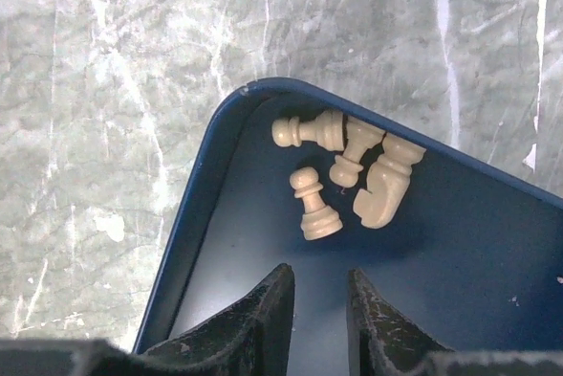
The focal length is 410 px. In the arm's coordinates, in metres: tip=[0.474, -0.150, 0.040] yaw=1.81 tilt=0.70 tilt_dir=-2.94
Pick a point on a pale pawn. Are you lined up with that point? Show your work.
Pale pawn: at (321, 222)
Where the gripper would land if it went straight down: (320, 251)
Error right in the image ≈ 0.001 m
Error up in the image ≈ 0.016 m
Image right, in the arm's axes = (cos(yaw), sin(yaw)) = (cos(1.81), sin(1.81)) = (-0.237, 0.972)
Image up, in the arm's axes = (-sin(yaw), cos(yaw)) = (-0.972, -0.237)
Move = error right · image right + error up · image up = 0.001 · (-0.237, 0.972) + 0.016 · (-0.972, -0.237) = (-0.016, -0.003) m
New position = tip + move = (0.474, -0.150) + (-0.016, -0.003) = (0.458, -0.153) m
Length of the move = √((-0.016)² + (-0.003)²) = 0.016 m
Lined up (within 0.02 m)? 0.016 < 0.02, so yes
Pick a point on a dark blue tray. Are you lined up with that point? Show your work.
Dark blue tray: at (482, 245)
Where the gripper would land if it went straight down: (320, 251)
Error right in the image ≈ 0.070 m
Error up in the image ≈ 0.005 m
Image right, in the arm's axes = (cos(yaw), sin(yaw)) = (cos(1.81), sin(1.81)) = (-0.237, 0.972)
Image up, in the arm's axes = (-sin(yaw), cos(yaw)) = (-0.972, -0.237)
Move = error right · image right + error up · image up = 0.070 · (-0.237, 0.972) + 0.005 · (-0.972, -0.237) = (-0.021, 0.067) m
New position = tip + move = (0.474, -0.150) + (-0.021, 0.067) = (0.453, -0.083) m
Length of the move = √((-0.021)² + 0.067²) = 0.070 m
Lined up (within 0.02 m)? 0.070 ≥ 0.02, so no
